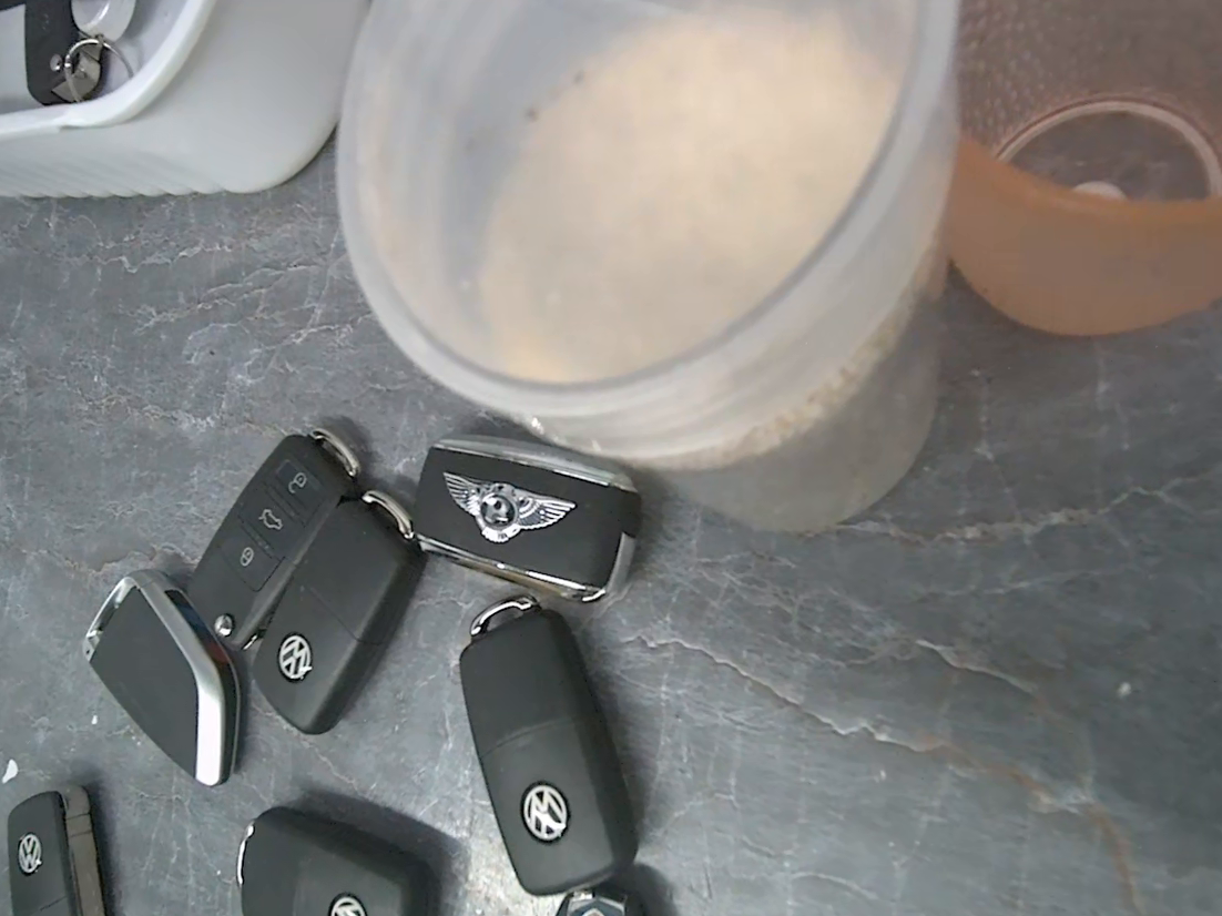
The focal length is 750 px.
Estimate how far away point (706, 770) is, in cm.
18.4
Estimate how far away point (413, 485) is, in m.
0.230
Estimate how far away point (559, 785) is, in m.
0.183
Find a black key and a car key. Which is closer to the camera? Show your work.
Black key: at (355, 578), depth ≈ 21.7 cm
Car key: at (548, 759), depth ≈ 18.4 cm
Depths: 18.4 < 21.7
Closer: car key
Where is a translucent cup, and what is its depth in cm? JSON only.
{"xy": [651, 125], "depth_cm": 9.2}
